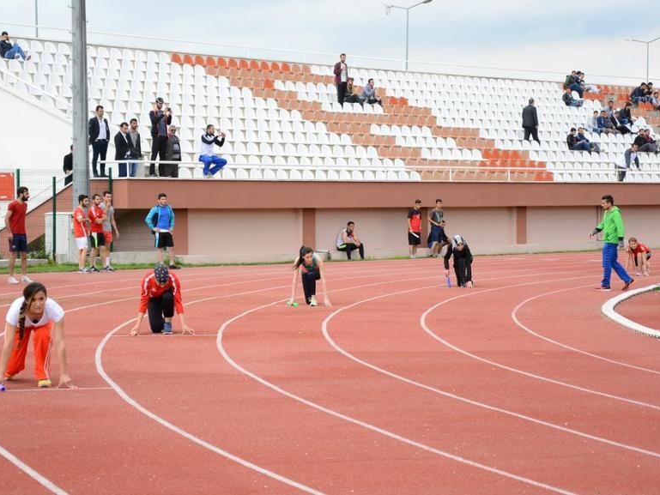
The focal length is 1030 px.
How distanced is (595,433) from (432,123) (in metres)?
28.7

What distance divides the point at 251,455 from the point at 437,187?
24.2 m

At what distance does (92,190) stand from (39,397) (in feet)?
52.7

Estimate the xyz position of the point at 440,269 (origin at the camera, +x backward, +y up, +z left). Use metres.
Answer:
(-24.42, -0.53, -2.62)

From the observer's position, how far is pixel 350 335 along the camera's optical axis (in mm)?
13032

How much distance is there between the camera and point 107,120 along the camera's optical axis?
83.3 ft

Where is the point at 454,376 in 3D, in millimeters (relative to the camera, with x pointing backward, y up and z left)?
(-10153, -1267, -1225)

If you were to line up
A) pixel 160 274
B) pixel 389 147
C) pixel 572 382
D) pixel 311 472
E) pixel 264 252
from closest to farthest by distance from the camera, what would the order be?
pixel 311 472 → pixel 572 382 → pixel 160 274 → pixel 264 252 → pixel 389 147

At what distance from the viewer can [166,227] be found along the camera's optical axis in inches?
906

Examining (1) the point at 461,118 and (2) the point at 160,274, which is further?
(1) the point at 461,118

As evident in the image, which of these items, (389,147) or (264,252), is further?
(389,147)

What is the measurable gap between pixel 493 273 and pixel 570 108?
18.9m

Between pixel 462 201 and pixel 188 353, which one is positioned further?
pixel 462 201

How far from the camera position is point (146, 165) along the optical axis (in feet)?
83.7

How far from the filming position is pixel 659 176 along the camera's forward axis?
37.2 metres

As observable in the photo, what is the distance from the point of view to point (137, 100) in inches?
1169

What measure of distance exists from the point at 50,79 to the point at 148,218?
830cm

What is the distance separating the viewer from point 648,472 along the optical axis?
21.9 ft

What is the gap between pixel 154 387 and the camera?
369 inches

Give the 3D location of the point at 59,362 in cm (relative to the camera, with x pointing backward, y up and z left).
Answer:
(-929, -104, 244)

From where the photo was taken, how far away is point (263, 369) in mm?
10443

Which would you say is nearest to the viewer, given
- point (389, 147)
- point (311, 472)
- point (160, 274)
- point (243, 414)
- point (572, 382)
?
point (311, 472)

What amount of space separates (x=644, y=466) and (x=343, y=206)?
874 inches
